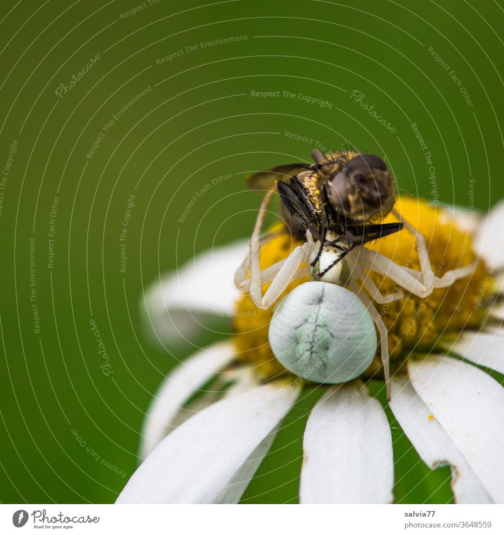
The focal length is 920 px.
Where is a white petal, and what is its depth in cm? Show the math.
Location: (212, 450)
Edges: (116, 502), (298, 391)
Apparent span = sqrt((298 - 116)^2 + (502 - 391)^2) = 213 px
Real span ≈ 1.4 cm
Distance from the camera = focal length * real span / apparent span = 920 * 1.4 / 213 = 6.0 cm
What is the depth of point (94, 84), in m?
0.080
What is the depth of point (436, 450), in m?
0.056
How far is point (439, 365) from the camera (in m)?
0.061
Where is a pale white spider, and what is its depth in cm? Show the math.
Location: (341, 273)
Edges: (242, 263), (467, 275)
Apparent span = sqrt((467 - 242)^2 + (275 - 263)^2) = 225 px
Real span ≈ 1.5 cm
Distance from the camera = focal length * real span / apparent span = 920 * 1.5 / 225 = 6.1 cm
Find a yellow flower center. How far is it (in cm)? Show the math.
Location: (397, 314)
Edges: (235, 331), (484, 265)
Apparent span = sqrt((484 - 235)^2 + (331 - 265)^2) = 258 px
Real span ≈ 1.8 cm
Distance from the camera = focal length * real span / apparent span = 920 * 1.8 / 258 = 6.4 cm
